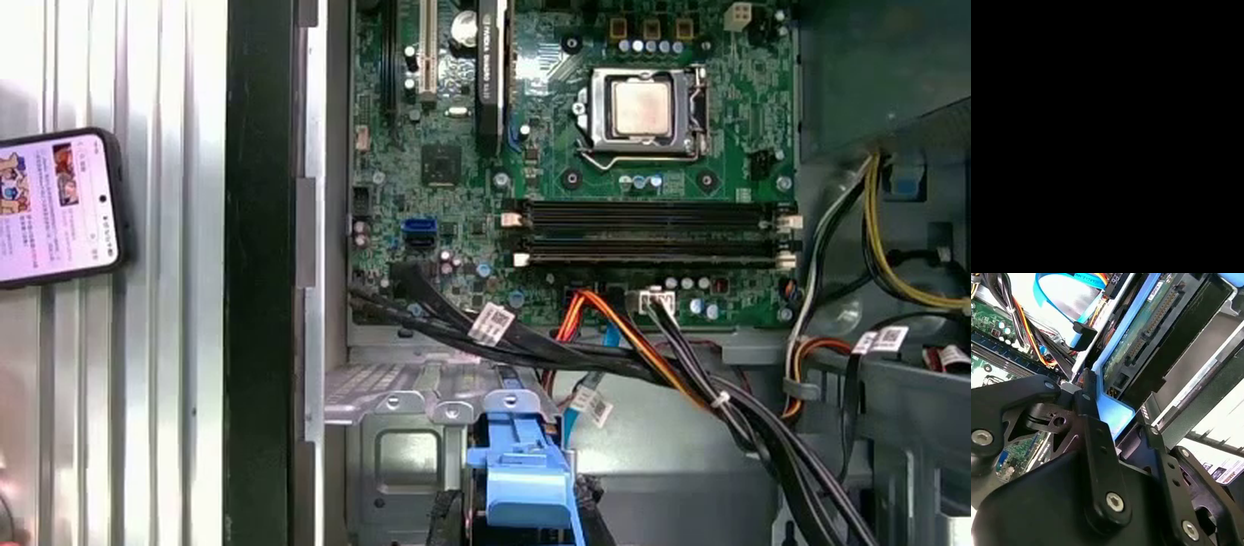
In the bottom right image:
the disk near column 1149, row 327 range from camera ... 4.8 inches.
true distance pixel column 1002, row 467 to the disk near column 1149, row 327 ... 14.7 inches.
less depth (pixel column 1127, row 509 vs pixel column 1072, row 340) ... Pixel column 1127, row 509.
